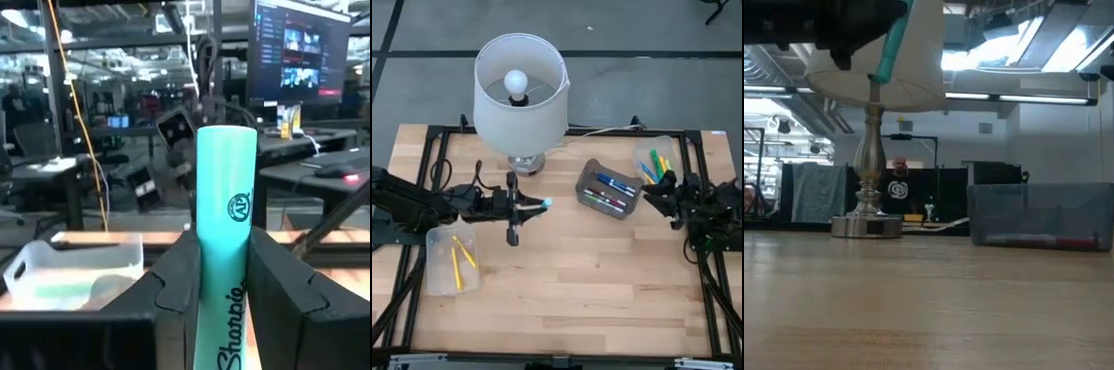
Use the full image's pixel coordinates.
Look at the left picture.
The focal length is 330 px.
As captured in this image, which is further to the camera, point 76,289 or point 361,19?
point 361,19

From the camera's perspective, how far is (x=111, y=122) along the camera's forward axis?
367.7 cm

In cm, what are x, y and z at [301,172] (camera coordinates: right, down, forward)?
(37.2, -4.1, 105.3)

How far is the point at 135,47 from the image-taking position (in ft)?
11.66

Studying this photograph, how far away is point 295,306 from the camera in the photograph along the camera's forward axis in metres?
0.07

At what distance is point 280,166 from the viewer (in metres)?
1.15

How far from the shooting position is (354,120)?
333.9 cm

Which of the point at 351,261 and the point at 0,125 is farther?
the point at 0,125

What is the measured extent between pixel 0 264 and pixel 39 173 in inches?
41.58

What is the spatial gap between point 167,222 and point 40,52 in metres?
2.29

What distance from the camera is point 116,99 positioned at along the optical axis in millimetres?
3661

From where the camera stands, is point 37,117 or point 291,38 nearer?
point 291,38

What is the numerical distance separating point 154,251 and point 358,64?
3395 mm

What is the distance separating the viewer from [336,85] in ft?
4.56

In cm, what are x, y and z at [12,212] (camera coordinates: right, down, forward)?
(-173.0, 27.4, 337.2)

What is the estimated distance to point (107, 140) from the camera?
369.2 cm

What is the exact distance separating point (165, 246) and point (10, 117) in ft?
11.78
